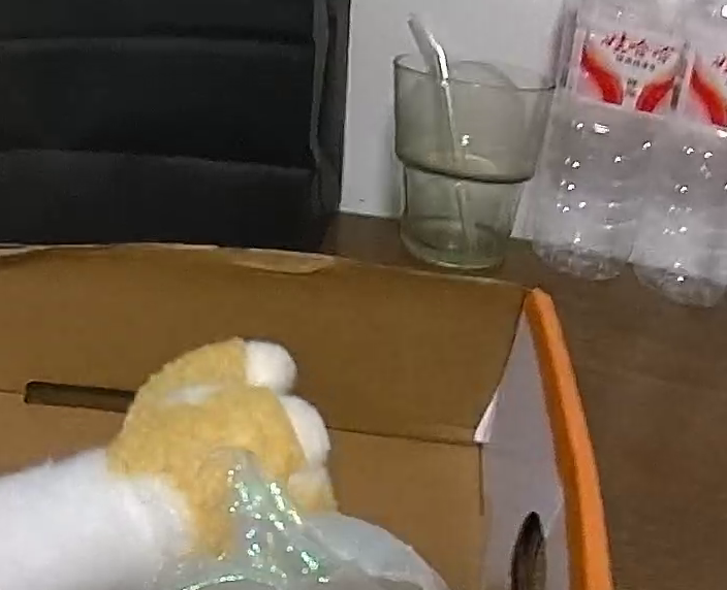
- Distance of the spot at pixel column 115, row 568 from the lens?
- 16.5 cm.
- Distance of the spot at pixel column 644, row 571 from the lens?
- 24.6 cm.
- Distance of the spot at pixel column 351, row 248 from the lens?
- 45.1 cm.
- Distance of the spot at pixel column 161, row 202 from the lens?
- 38.6 cm.
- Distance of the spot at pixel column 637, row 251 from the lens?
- 43.9 cm.
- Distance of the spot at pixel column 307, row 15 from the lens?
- 33.0 cm.
